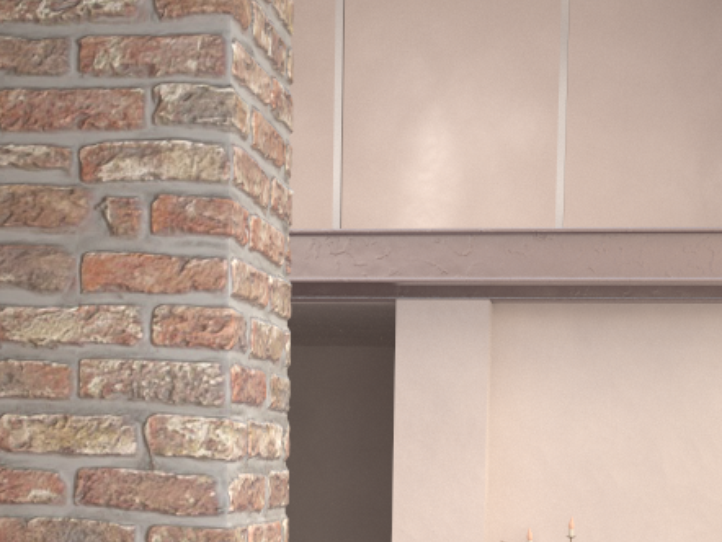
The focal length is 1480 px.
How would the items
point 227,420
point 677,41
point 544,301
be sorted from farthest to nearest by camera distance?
point 677,41 > point 544,301 > point 227,420

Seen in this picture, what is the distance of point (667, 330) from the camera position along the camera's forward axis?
6393 mm

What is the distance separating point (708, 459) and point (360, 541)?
313cm

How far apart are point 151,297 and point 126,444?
217mm

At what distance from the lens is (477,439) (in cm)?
629

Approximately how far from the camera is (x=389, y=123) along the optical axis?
859cm

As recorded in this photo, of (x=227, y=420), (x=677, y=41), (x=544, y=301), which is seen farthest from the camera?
(x=677, y=41)

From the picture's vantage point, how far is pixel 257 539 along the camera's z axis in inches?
90.5

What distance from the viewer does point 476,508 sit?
6253 mm

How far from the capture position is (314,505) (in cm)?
899

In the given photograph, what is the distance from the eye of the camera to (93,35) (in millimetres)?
2268

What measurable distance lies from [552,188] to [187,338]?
637 cm

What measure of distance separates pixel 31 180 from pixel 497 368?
4411 mm

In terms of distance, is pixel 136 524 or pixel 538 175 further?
pixel 538 175

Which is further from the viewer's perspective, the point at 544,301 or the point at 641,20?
the point at 641,20

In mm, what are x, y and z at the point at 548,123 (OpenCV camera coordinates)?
(1028, -783, 8441)

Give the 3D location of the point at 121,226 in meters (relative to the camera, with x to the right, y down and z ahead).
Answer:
(-0.35, -0.06, 2.22)

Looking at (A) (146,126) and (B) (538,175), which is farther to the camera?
(B) (538,175)

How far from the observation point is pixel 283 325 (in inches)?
99.9

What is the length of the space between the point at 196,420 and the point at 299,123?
6605 millimetres

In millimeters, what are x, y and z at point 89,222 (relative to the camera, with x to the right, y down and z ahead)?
(-397, -65, 2237)

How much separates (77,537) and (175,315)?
0.36 m

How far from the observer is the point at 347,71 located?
8.67 m
